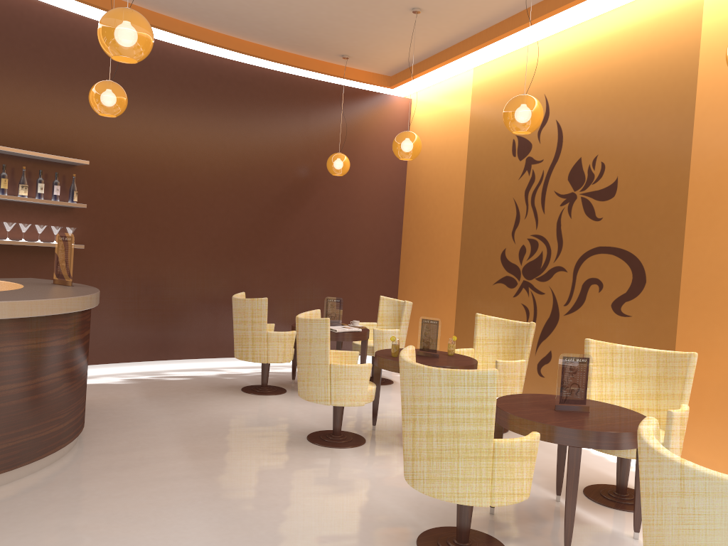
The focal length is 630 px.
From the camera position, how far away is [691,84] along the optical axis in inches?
194

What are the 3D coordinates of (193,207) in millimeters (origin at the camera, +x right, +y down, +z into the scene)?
(-2056, -791, 7581)

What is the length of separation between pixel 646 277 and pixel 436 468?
3.09m

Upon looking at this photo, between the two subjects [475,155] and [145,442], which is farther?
[475,155]

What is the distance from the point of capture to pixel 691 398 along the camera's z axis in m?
4.78

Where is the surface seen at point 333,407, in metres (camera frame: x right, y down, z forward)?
(-0.24, 1.08, 5.08)

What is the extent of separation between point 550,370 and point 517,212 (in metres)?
1.72

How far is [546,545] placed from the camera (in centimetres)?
341

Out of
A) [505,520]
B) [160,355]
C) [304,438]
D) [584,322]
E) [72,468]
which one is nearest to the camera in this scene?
[505,520]

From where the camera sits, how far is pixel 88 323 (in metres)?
4.55

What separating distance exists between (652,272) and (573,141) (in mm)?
1584

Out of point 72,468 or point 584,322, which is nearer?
point 72,468

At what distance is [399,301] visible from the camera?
25.7 ft

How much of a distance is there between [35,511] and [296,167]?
567 centimetres

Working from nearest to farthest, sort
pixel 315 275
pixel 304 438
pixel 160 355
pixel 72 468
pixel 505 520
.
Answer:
pixel 505 520
pixel 72 468
pixel 304 438
pixel 160 355
pixel 315 275

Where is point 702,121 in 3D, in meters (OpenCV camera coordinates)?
(2.59, -1.15, 4.82)

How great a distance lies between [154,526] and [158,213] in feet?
15.3

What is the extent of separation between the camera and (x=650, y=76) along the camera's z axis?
529 cm

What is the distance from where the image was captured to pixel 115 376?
689cm

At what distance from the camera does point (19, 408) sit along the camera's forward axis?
374 cm

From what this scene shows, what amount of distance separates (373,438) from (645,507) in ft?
11.3

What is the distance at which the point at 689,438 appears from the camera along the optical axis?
4780mm

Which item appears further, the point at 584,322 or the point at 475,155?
the point at 475,155
